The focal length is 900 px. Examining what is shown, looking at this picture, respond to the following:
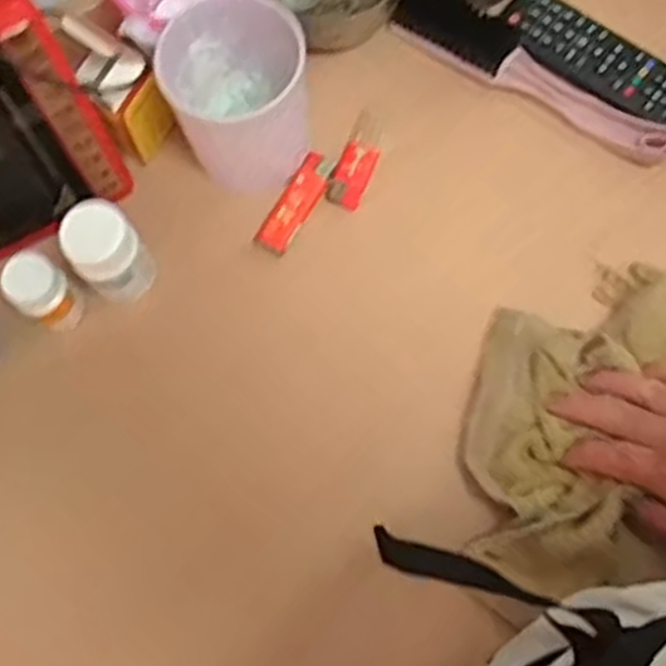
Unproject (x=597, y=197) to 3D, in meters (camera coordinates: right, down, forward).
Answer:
(0.185, -0.094, 0.621)

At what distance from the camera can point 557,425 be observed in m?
0.56

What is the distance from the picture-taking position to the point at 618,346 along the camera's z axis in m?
0.56

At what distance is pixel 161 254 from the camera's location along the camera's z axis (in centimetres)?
63.6

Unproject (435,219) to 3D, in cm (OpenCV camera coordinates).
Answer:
(7.2, -8.0, 62.9)

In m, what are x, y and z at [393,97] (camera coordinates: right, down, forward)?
(0.045, -0.173, 0.652)

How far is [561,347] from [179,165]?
0.29m

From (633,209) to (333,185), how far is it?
8.24 inches

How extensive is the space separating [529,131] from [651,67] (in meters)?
0.10

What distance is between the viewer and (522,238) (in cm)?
61.9

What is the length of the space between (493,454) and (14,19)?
38.0 centimetres

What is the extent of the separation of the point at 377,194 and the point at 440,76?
10.3 centimetres

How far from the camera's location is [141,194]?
25.01 inches

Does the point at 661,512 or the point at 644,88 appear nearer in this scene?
the point at 661,512

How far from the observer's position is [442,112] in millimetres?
645

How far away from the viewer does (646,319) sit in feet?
1.89

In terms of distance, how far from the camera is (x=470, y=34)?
62.5cm

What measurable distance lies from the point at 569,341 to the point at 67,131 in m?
0.35

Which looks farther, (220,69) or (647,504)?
(220,69)

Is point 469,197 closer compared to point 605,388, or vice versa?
point 605,388

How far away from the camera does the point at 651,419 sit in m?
0.53
